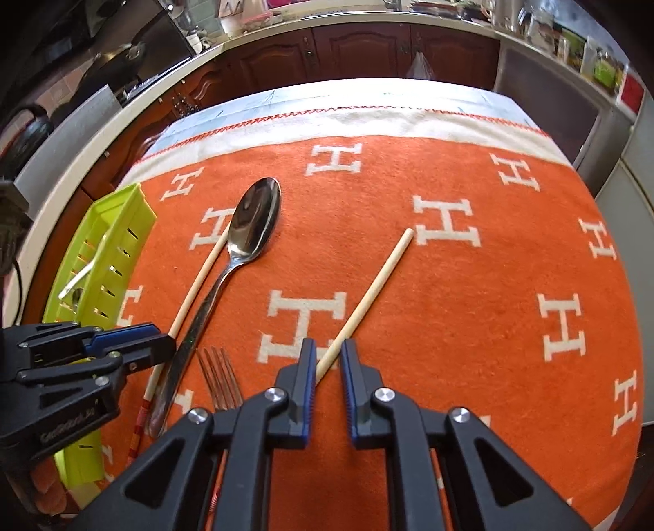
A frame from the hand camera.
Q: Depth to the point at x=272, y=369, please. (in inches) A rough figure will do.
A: approx. 5 in
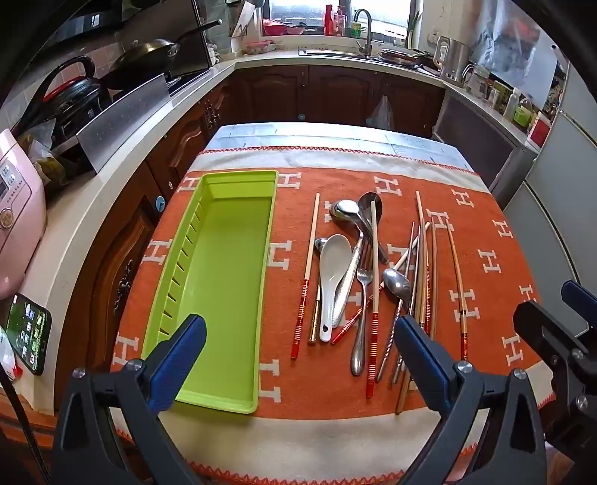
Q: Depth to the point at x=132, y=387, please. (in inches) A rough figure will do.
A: approx. 2 in
